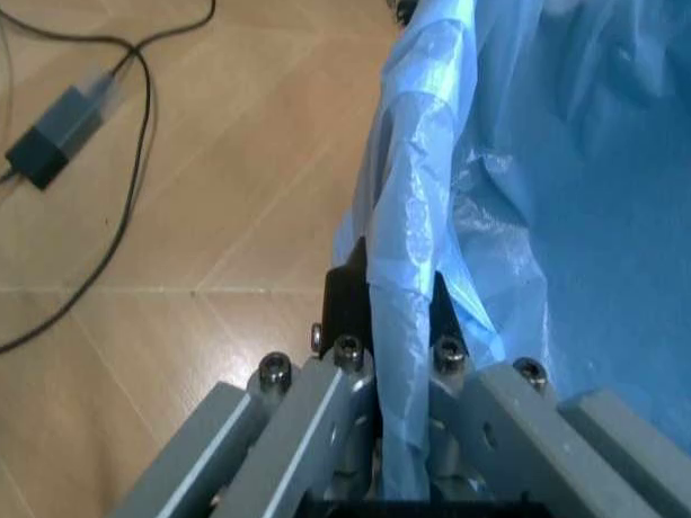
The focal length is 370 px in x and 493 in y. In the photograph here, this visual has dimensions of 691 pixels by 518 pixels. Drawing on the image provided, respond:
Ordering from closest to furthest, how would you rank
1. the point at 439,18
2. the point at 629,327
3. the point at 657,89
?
the point at 439,18, the point at 657,89, the point at 629,327

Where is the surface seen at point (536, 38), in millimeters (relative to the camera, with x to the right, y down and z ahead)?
(92, -80, 174)

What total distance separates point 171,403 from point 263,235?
22.5cm

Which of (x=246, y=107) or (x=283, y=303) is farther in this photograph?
(x=246, y=107)

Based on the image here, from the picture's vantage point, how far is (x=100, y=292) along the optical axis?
1.759 ft

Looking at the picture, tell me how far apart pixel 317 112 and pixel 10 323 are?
0.519m

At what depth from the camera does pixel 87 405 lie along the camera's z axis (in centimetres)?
49.4

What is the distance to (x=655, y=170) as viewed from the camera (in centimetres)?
17.7

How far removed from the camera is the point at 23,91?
0.610m

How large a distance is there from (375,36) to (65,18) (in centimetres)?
57.0

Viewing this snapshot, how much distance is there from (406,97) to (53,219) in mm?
647

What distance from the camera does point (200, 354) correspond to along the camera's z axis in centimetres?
52.9

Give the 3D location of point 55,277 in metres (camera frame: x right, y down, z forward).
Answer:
(-0.421, 0.020, 0.534)

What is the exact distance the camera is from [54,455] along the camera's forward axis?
1.554 ft

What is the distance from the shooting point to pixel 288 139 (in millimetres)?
646

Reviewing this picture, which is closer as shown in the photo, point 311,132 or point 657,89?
point 657,89

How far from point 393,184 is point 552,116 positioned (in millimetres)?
140

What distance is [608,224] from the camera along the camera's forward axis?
192mm

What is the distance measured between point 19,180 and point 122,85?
7.52 inches

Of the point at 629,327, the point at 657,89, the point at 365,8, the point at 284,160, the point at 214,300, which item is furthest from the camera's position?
the point at 365,8

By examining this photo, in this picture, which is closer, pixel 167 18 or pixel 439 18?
pixel 439 18

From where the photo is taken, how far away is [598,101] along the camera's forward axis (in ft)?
0.587

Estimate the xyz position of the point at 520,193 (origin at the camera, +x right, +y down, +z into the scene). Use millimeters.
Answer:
(101, -28, 209)
